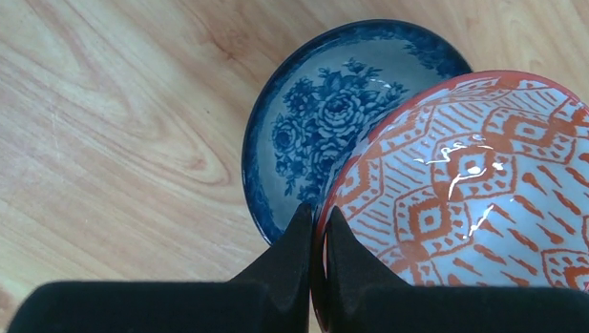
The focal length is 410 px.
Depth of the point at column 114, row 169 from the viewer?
approx. 206 mm
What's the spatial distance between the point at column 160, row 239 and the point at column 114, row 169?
approx. 44 mm
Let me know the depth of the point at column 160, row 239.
approx. 222 mm
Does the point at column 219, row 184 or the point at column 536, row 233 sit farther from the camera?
the point at column 219, row 184
